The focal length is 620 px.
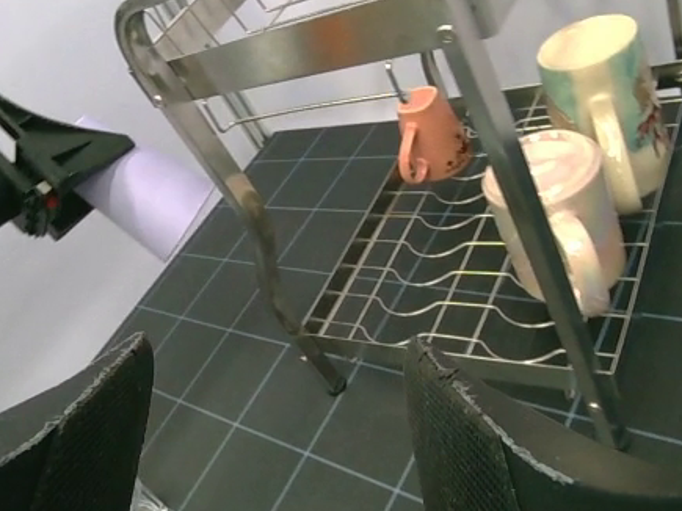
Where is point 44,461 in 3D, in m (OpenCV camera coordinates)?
(-0.041, 0.029, 0.080)

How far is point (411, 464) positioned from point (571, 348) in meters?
0.202

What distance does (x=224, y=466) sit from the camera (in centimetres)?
61.4

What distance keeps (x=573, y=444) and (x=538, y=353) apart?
481 mm

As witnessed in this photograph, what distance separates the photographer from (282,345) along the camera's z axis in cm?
70.3

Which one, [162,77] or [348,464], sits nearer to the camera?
[162,77]

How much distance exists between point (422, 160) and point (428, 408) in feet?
1.876

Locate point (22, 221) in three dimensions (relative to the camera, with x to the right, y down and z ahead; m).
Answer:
(-0.259, -0.028, 0.479)

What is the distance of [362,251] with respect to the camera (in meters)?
0.731

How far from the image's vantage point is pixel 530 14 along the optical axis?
2.399 feet

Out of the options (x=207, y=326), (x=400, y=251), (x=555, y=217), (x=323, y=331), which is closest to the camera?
(x=555, y=217)

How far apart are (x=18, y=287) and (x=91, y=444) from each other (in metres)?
0.827

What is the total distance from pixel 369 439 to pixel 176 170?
11.76 inches

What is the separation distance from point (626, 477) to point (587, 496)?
0.042 feet

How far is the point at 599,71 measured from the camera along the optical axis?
488 millimetres

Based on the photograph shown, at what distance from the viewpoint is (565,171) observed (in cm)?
44.7

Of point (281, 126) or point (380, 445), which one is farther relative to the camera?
point (281, 126)

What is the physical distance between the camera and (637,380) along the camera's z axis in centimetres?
49.6

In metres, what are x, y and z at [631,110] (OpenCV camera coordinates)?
(0.228, -0.114, 0.508)

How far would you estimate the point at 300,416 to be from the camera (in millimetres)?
619

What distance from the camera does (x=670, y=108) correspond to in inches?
24.86

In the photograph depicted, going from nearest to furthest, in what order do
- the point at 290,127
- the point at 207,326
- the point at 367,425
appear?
the point at 367,425 → the point at 207,326 → the point at 290,127

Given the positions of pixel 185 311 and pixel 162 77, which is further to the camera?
pixel 185 311
